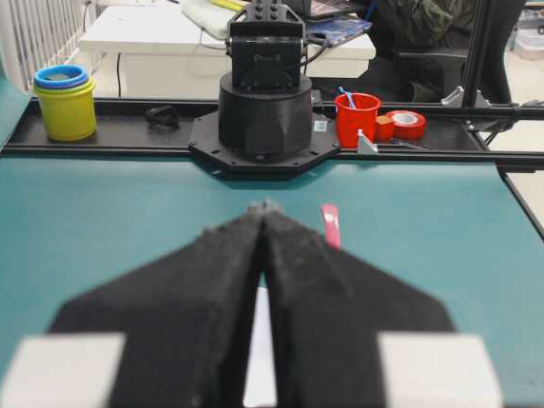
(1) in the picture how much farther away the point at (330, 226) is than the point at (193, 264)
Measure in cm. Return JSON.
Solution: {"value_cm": 53.7}
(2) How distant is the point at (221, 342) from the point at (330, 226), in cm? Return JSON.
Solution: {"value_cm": 55.3}
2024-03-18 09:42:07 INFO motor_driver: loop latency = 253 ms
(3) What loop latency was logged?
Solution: 253 ms
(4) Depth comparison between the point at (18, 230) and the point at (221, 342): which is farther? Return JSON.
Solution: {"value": "point at (18, 230)"}
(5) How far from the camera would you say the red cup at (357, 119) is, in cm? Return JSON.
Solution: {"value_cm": 78.9}
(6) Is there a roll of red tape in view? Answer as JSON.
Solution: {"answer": "yes"}
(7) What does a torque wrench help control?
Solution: How tightly a fastener is turned
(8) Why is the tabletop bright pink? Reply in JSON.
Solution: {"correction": "The tabletop is not pink; it is teal."}
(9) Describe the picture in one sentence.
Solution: A gripper's dark fingers with pale tips reach over a teal table that has a black robot base, some colorful cups and a few small items at its far side.
